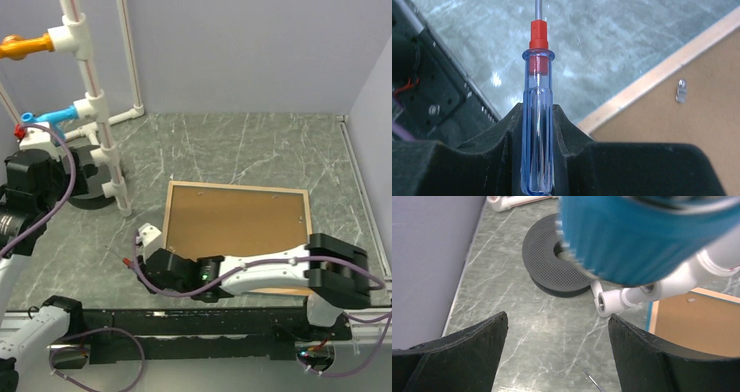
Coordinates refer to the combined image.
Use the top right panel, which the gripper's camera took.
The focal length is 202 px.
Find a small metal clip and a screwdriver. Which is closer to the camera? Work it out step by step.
Small metal clip: at (679, 90), depth: about 19.3 cm
Screwdriver: at (538, 65), depth: about 14.0 cm
Depths: 14.0 < 19.3
Answer: screwdriver
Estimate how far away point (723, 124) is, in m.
0.184
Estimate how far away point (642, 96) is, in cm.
19.9
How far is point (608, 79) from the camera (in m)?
0.217
